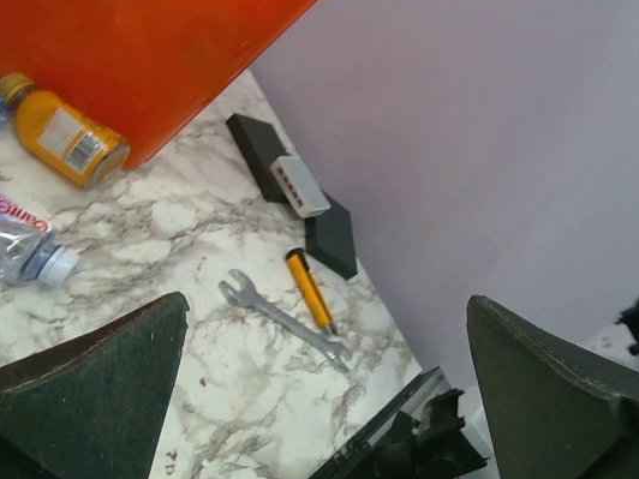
If you guide a person sharing the camera's view toward the bottle at (85,150) by clock directions, with 12 straight ahead, is it closer to 9 o'clock or 3 o'clock? 9 o'clock
Suppose another picture is butted against this photo's left edge. Is the bottle at (85,150) nearer that shared border than the opposite edge? yes
